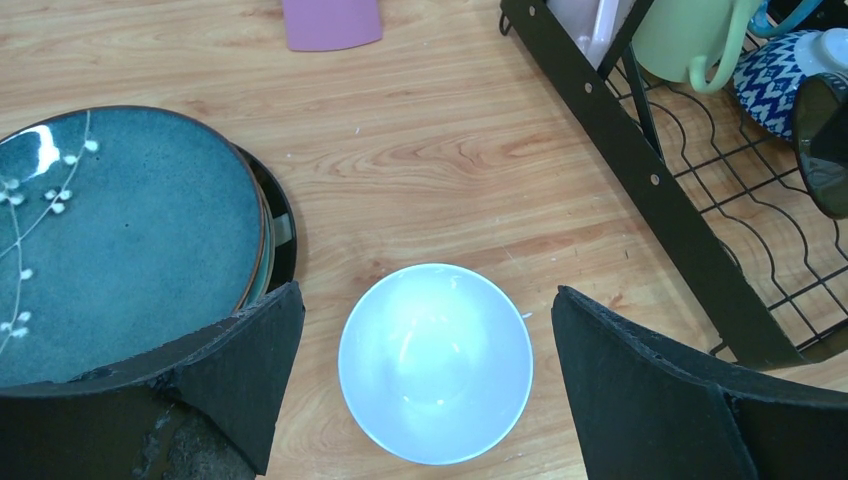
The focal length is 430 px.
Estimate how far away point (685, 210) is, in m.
0.311
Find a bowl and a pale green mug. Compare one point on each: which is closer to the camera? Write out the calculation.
Bowl: pixel (434, 347), depth ≈ 30.3 cm
Pale green mug: pixel (690, 32), depth ≈ 36.5 cm
Compare the depths: 30.3 < 36.5
Closer to the camera: bowl
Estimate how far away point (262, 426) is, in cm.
11.3
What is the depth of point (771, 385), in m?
0.071
